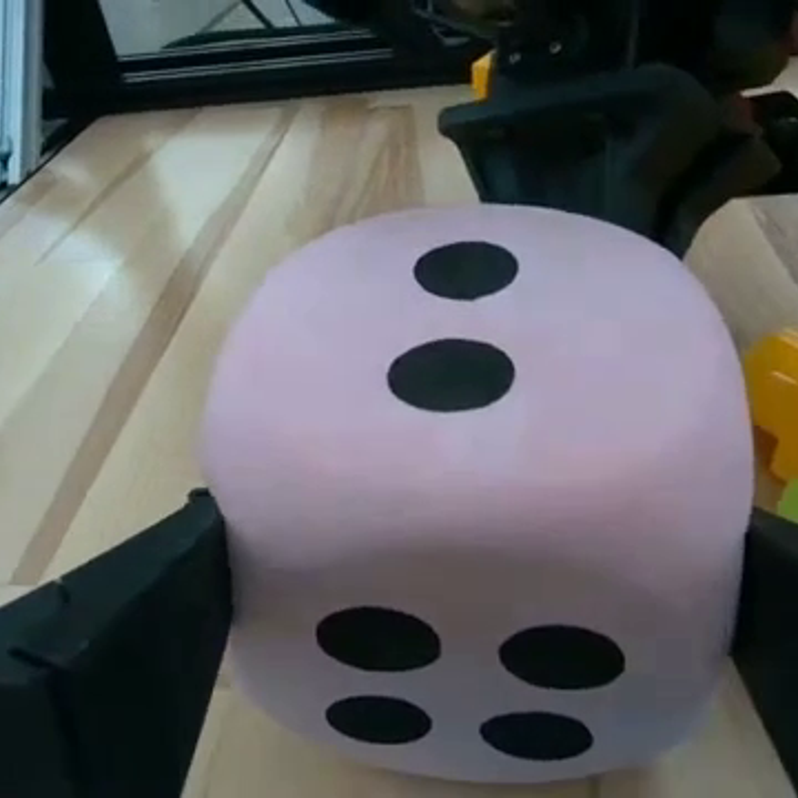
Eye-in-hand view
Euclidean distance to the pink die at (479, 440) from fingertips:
2.9 centimeters.
